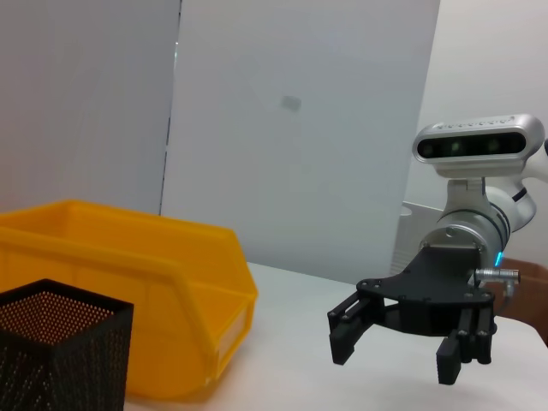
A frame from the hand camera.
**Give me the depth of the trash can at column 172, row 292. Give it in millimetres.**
About 394 millimetres.

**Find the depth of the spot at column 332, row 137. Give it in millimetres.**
About 842 millimetres from the camera.

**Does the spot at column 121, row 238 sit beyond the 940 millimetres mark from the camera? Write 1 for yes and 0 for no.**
0

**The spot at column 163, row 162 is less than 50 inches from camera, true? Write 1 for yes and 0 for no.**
1

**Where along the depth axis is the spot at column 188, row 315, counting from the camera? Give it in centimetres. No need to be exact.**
39 centimetres, roughly.

